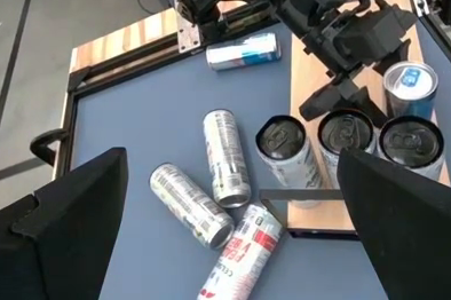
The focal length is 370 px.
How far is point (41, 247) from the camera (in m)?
0.06
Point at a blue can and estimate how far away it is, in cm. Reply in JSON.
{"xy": [410, 77], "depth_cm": 41.1}
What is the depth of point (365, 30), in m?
0.39
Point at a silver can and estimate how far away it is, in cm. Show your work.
Position in the image: (227, 166)
Opposite edges: (219, 110), (234, 208)
Size in pixels = sqrt((234 - 219)^2 + (208 - 110)^2) = 99 px
Actual size ≈ 16.0 cm
Depth = focal length * actual size / size in pixels = 370 * 16.0 / 99 = 59.8 cm
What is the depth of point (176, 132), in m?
0.71
